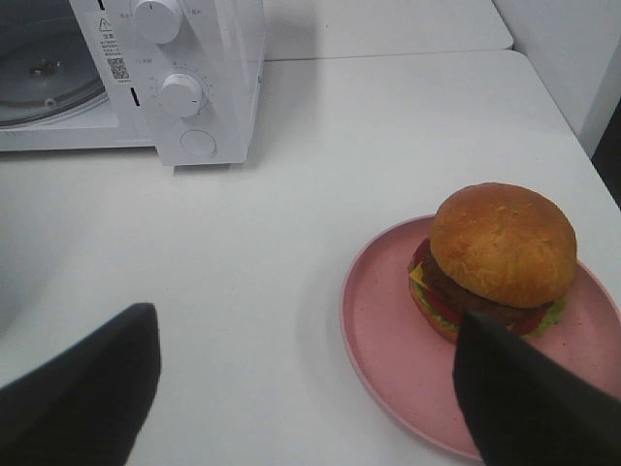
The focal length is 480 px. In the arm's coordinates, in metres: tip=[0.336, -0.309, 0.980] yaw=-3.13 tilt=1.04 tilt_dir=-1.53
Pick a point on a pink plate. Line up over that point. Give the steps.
Pink plate: at (388, 340)
Spot straight below the gripper: below the picture
Error right in the picture ≈ 0.052 m
Error up in the picture ≈ 0.105 m
Picture right, in the arm's axes = (cos(yaw), sin(yaw)) = (cos(-3.13), sin(-3.13)) = (-1.000, -0.012)
Picture up, in the arm's axes = (-sin(yaw), cos(yaw)) = (0.012, -1.000)
Move = error right × picture right + error up × picture up = 0.052 × (-1.000, -0.012) + 0.105 × (0.012, -1.000) = (-0.051, -0.106) m
New position = tip + move = (0.336, -0.309) + (-0.051, -0.106) = (0.285, -0.415) m
Length of the move = √((-0.051)² + (-0.106)²) = 0.118 m
Lined up before moving (within 0.02 m)? 0.118 ≥ 0.02, so no
